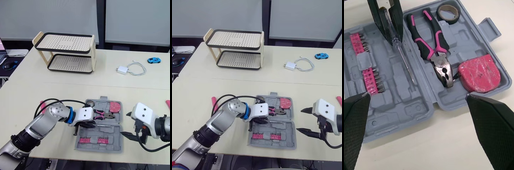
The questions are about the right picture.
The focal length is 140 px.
(1) The pink tape measure near (x=478, y=74) width (inches)? No need to be exact. Answer in a sentence.
Solution: To grasp the pink tape measure near (x=478, y=74), the gripper must open about 2 in.
